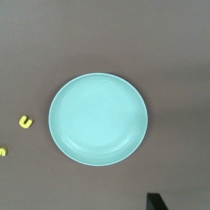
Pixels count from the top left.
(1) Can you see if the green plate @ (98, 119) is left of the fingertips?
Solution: no
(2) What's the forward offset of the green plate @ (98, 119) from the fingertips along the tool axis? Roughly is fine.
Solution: around 37 cm
